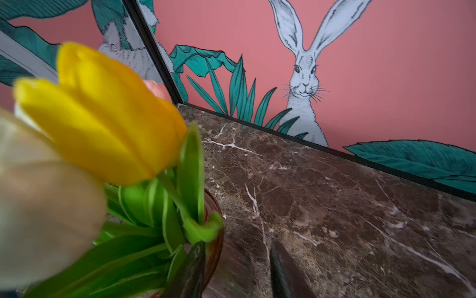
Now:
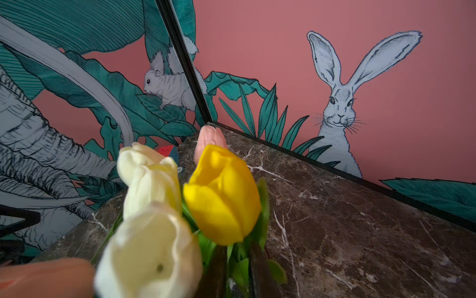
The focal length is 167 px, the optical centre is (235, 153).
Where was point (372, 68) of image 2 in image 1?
[331, 31]
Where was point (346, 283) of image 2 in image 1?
[312, 241]
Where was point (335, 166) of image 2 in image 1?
[304, 138]
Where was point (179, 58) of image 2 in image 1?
[138, 30]
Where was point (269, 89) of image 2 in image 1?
[236, 61]
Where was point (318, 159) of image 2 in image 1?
[288, 132]
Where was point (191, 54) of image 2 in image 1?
[151, 26]
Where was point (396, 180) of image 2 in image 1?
[357, 145]
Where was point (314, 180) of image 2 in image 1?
[284, 152]
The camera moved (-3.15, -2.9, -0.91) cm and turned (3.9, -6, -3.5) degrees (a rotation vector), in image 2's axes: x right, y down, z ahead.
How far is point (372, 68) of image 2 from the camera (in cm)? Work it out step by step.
Match in image 1: (331, 31)
Lens distortion: small, but non-square pixels can throw off triangulation
Depth ≈ 29.3 cm
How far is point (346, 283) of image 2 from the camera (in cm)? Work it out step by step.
Match in image 1: (312, 241)
Lens distortion: small, but non-square pixels can throw off triangulation
Depth ≈ 28.3 cm
